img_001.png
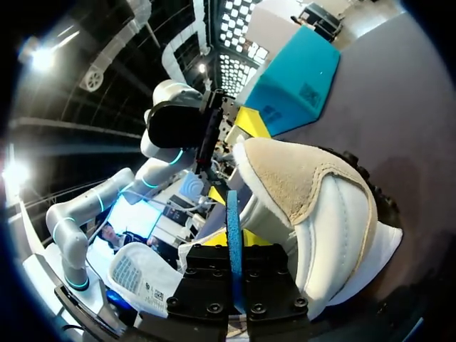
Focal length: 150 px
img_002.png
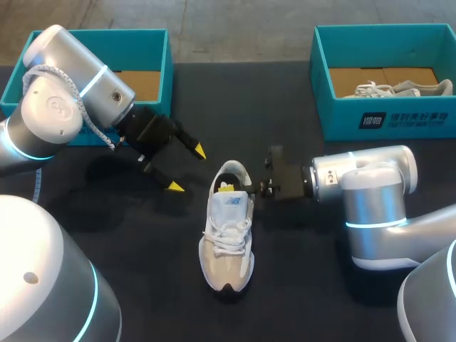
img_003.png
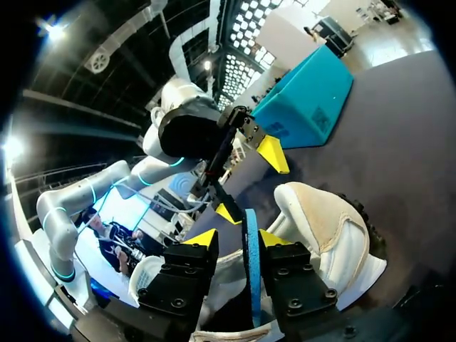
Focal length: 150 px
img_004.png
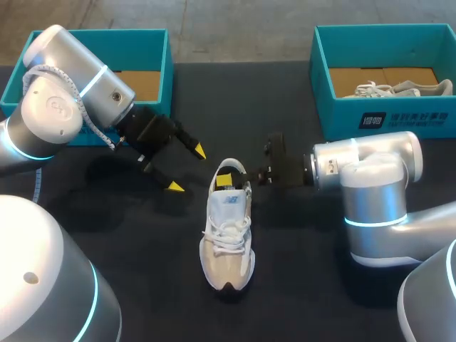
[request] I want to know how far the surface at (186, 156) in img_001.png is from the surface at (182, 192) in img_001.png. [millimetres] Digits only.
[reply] 3093
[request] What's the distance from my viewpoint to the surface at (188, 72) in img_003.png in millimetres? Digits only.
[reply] 5058
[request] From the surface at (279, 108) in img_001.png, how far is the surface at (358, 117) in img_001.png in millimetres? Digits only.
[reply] 187
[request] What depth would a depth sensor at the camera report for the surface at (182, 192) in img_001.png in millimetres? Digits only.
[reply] 3230
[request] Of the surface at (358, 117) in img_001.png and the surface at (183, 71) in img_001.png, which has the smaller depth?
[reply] surface at (358, 117) in img_001.png
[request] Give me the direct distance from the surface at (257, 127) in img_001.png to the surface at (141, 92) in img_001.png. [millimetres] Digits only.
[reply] 5945
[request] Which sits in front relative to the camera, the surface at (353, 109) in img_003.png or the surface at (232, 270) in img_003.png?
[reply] surface at (232, 270) in img_003.png
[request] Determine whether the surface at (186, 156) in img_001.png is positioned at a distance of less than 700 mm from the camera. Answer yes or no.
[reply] Yes.
